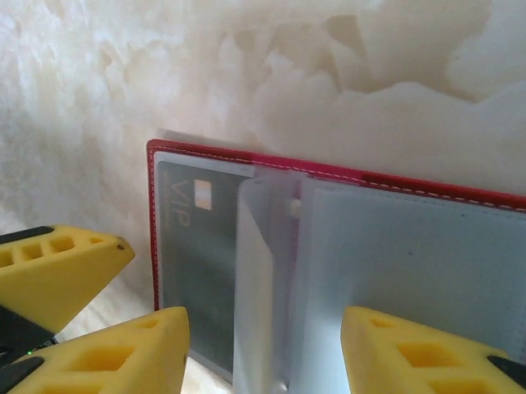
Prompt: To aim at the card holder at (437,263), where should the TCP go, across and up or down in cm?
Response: right 4.4; up 2.2

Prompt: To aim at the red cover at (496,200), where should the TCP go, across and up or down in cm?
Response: right 5.5; up 3.9

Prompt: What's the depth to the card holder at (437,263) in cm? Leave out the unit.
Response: 8.3

